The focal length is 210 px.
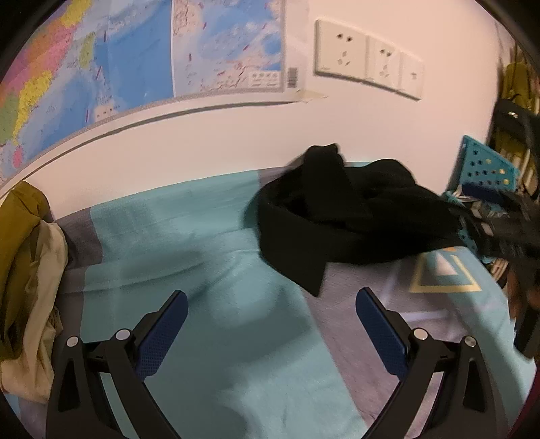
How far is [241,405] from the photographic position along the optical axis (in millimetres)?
122

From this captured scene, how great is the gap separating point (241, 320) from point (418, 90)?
1.761 ft

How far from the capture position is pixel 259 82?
0.799ft

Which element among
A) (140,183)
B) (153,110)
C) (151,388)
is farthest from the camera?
(140,183)

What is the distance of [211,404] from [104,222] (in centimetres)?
32.6

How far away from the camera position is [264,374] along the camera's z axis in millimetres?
146

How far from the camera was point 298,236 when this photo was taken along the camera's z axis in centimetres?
23.9

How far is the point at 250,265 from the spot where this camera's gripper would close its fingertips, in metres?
0.115

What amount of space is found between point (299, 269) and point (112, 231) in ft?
1.036

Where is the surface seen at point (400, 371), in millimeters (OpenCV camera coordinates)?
(51, 55, 56)

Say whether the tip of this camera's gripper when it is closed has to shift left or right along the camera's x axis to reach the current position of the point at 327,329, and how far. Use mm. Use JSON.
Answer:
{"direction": "right", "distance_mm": 57}

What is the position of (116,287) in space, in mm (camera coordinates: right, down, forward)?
(-191, 70, 201)

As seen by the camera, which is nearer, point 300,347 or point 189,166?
point 300,347

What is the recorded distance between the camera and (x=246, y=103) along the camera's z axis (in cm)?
26.0

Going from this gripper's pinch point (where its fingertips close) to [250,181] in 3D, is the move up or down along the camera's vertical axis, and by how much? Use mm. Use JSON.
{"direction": "up", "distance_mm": 116}

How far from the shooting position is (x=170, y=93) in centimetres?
21.8

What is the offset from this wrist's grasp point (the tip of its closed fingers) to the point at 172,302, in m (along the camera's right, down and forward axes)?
(-0.050, 0.002, -0.036)

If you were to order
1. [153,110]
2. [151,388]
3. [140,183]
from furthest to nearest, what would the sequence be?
[140,183] → [153,110] → [151,388]

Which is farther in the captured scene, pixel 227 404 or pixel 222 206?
pixel 222 206

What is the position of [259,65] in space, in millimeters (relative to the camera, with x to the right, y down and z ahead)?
(-16, -236, 225)

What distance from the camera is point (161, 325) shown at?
0.080 metres

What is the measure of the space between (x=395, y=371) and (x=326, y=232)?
18.1 centimetres

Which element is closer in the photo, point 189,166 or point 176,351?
point 176,351

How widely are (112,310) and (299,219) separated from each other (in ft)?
0.811

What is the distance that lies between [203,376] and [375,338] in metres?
0.141

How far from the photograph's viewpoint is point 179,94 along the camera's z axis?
22.3 cm

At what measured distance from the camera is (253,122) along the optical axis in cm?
28.3
